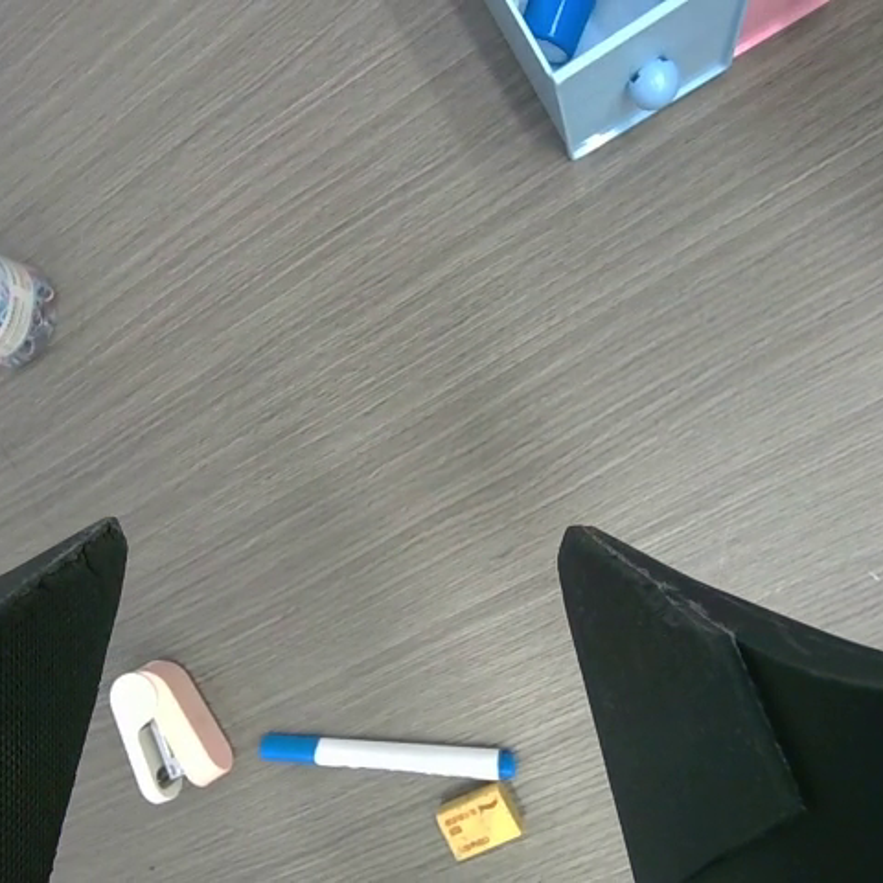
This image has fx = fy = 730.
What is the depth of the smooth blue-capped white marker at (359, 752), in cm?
34.7
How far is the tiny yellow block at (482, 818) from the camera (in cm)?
33.1
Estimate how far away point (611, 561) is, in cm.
12.1
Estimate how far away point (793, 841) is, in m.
0.07
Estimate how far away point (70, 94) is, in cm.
40.7
